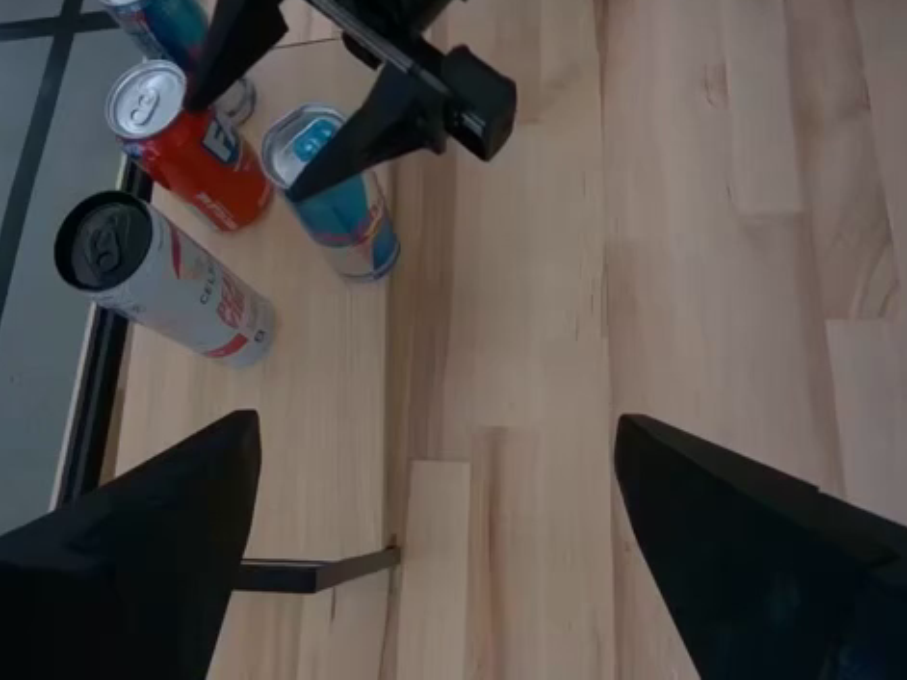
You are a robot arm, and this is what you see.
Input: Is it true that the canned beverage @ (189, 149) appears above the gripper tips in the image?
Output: Yes.
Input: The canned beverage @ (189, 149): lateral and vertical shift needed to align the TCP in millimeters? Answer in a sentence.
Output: Depth aside, aligning with the canned beverage @ (189, 149) needs a move of 139mm left and 35mm up.
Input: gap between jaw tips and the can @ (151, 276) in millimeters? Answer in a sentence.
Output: From the end effector fingertips to the can @ (151, 276) it is 245mm.
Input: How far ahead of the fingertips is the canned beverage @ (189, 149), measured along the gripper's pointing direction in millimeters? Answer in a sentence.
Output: Only counting the approach direction, the canned beverage @ (189, 149) is forward of the fingertip plane by 303mm.
